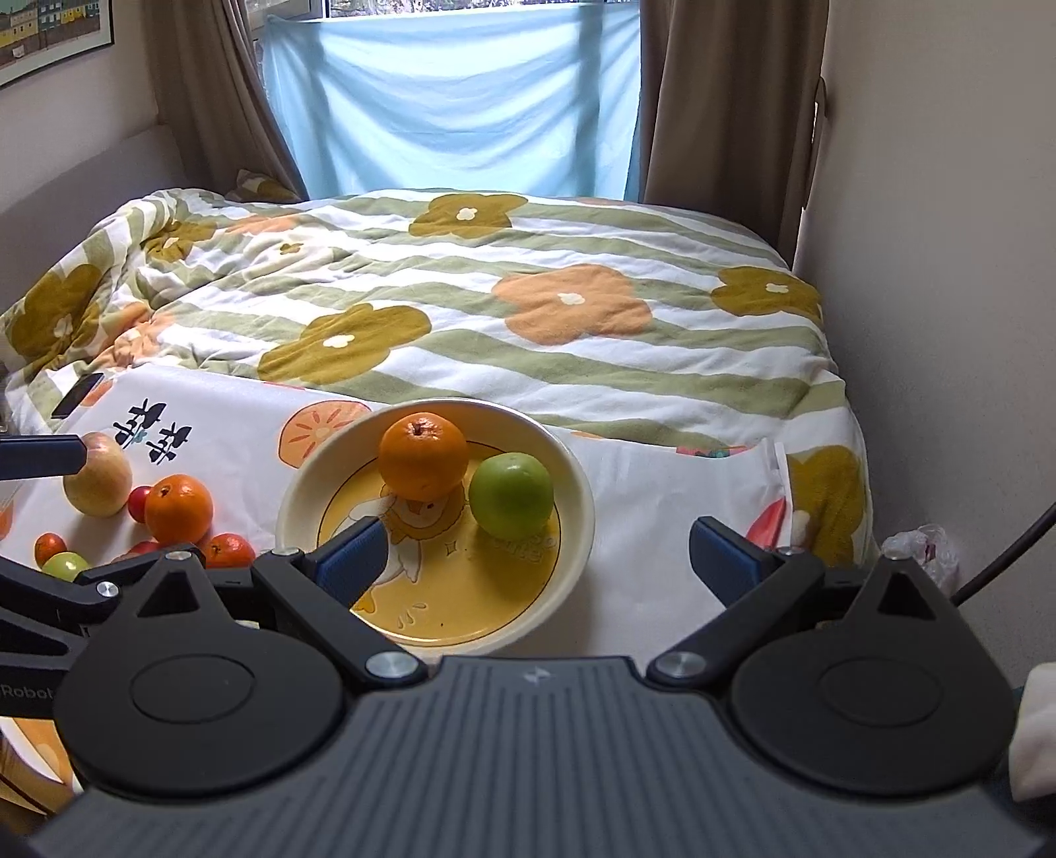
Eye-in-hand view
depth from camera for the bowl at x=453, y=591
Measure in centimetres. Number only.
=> 27.9
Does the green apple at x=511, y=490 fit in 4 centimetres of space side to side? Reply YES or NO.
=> NO
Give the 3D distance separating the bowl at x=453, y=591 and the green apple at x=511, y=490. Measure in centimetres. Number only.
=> 7.2
